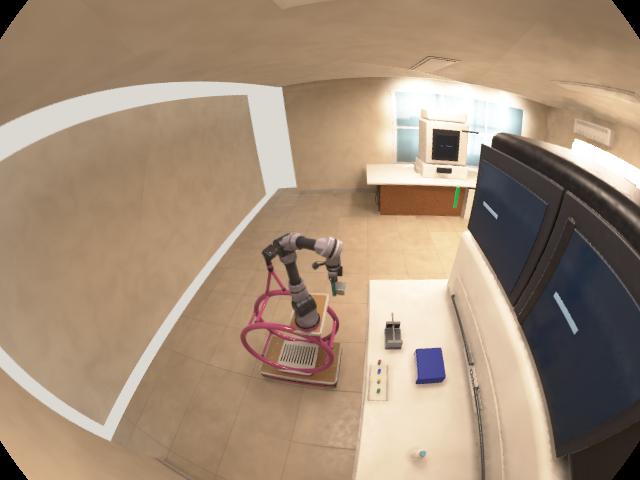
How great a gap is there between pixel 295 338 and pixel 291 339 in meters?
0.044

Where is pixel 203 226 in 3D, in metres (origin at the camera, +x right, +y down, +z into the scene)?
(-2.179, -0.253, 3.876)

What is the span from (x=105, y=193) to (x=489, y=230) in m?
3.667

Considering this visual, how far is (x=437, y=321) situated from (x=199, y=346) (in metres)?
2.736

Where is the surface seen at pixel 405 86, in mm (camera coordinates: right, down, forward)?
(1989, -3571, 4202)

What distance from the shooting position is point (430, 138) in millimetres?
3788

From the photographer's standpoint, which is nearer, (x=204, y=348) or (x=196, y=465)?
(x=196, y=465)

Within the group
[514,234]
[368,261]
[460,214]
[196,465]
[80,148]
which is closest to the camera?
[514,234]

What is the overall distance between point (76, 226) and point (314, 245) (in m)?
2.689

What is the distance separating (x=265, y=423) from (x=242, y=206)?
184.14 inches

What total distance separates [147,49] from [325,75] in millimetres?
3853

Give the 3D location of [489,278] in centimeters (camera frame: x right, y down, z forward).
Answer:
(99.5, 22.6, 106.6)

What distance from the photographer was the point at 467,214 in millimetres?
4199

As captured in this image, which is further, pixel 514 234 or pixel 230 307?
pixel 230 307

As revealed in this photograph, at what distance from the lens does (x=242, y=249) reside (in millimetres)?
4244

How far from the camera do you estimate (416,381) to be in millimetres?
1159

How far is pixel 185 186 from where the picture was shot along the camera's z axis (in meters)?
3.334

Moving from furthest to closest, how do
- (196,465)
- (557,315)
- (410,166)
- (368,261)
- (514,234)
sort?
(410,166) > (368,261) > (196,465) > (514,234) > (557,315)

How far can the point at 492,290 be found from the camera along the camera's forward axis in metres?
1.003

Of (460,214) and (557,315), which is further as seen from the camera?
(460,214)

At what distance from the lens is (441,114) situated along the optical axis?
3492mm

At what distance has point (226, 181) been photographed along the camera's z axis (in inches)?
179.79

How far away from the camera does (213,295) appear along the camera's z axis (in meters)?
3.231
